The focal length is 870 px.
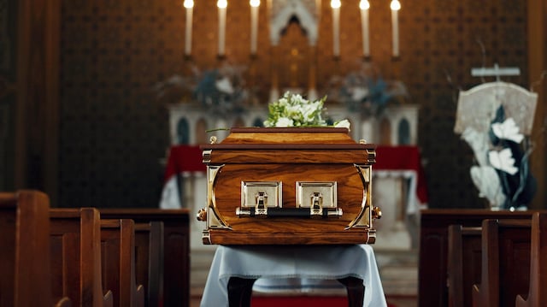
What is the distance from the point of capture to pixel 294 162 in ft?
11.5

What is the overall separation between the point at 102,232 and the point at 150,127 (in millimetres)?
6119

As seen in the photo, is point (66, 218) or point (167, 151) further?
point (167, 151)

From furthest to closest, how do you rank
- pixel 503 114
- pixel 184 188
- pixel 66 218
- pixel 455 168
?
pixel 455 168 > pixel 184 188 > pixel 503 114 > pixel 66 218

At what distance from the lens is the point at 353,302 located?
3.74 metres

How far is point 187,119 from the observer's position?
9.42 meters

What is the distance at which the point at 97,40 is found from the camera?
10.2 metres

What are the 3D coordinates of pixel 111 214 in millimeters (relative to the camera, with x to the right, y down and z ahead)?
(-916, 343, 4914)

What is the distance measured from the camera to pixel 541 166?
31.6ft

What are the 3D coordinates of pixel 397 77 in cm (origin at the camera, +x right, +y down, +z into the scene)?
(145, -88, 1010)

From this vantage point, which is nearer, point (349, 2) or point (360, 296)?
point (360, 296)

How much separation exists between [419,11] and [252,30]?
2019 millimetres

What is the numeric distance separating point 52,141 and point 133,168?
960 millimetres

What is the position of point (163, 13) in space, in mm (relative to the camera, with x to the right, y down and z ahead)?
(-1298, -1656, 10266)

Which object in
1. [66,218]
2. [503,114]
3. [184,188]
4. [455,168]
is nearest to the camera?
[66,218]

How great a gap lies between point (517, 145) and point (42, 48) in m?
5.77

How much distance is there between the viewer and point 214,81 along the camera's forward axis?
9484mm

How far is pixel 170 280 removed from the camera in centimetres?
495

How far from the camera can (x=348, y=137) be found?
12.0 feet

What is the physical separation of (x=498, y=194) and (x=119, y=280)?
9.51 feet

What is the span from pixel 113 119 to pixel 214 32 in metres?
1.57

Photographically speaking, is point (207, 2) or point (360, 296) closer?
point (360, 296)

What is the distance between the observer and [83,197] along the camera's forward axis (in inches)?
393
